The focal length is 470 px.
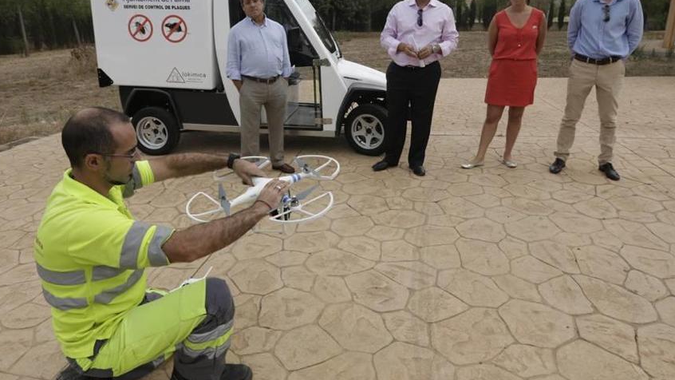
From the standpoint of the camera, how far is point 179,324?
1.87 meters

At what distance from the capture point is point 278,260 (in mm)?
3446

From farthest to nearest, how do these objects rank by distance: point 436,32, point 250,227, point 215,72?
point 215,72, point 436,32, point 250,227

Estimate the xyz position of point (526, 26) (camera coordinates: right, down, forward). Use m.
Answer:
(1.83, -1.58, 4.51)

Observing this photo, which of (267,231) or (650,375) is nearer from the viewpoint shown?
(650,375)

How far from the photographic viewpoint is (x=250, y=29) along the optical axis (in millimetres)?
4600

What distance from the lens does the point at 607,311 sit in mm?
2782

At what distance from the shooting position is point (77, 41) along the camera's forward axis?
30.1 meters

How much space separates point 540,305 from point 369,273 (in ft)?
3.59

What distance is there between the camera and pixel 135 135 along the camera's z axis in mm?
1825

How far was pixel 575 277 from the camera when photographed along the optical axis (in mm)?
3129

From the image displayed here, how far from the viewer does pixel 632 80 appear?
1165 cm

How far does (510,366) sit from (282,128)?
349cm

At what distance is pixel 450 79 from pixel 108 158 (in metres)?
12.1

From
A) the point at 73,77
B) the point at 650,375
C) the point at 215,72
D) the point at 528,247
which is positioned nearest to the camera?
the point at 650,375

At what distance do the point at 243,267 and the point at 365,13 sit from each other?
3453 cm

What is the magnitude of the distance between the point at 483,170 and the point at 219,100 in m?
3.12

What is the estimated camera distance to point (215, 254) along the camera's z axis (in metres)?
3.57

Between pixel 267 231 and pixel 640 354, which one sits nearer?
pixel 640 354

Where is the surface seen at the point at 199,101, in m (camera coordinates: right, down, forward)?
(-1.62, -1.04, 5.52)

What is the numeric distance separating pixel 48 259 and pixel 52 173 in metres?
4.25

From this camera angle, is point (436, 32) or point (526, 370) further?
point (436, 32)

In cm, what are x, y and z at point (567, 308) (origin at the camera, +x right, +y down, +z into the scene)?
(139, 71, 282)
